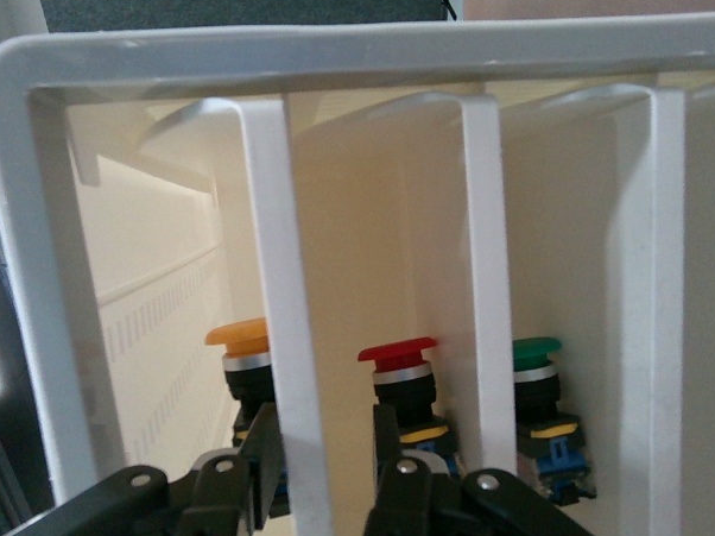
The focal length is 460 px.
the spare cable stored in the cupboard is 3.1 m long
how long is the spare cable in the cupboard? 3.1 m
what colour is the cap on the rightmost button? green
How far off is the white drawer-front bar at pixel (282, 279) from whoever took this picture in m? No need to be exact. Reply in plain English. Looks like 0.13 meters.
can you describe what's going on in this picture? A white container with dividers holds mushroom-shaped push buttons, each in its own compartment. Black gripper fingers reach in from the bottom edge of the view. There's a dark grey textured surface behind the container at the top.
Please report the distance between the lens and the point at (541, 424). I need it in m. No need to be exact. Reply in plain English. Close to 0.23 meters.
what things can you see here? a white divided bin, three push buttons with coloured caps, and black gripper fingers.
